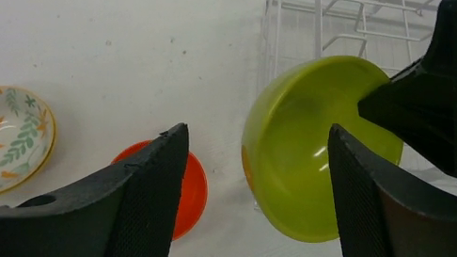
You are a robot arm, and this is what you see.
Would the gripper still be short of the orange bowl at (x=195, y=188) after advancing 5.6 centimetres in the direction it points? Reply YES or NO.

YES

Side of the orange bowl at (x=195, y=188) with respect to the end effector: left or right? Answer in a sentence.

In this image, the orange bowl at (x=195, y=188) sits on the gripper's left.

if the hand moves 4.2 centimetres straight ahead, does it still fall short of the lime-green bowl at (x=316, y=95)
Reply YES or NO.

YES

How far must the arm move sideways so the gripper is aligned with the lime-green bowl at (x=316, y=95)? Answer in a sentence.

The side offset from the fingertips to the lime-green bowl at (x=316, y=95) works out to 3.6 centimetres to the right.

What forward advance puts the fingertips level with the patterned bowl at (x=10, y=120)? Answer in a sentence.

The axial distance from the jaws to the patterned bowl at (x=10, y=120) is 18.7 centimetres.

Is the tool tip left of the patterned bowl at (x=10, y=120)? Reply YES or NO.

NO

